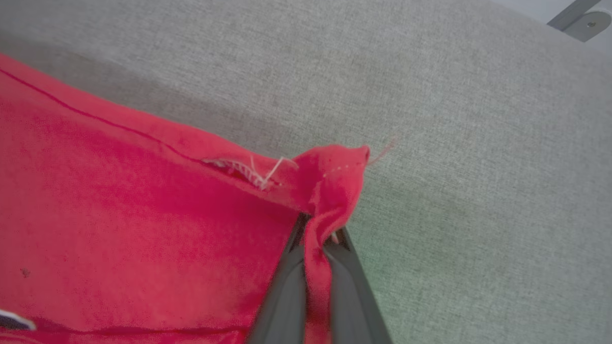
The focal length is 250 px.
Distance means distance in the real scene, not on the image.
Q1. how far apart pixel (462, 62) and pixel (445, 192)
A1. 3.8 inches

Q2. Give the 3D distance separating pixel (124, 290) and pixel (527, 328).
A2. 8.7 inches

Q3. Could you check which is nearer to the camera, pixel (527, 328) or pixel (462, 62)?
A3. pixel (527, 328)

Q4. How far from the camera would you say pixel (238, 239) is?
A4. 5.1 inches

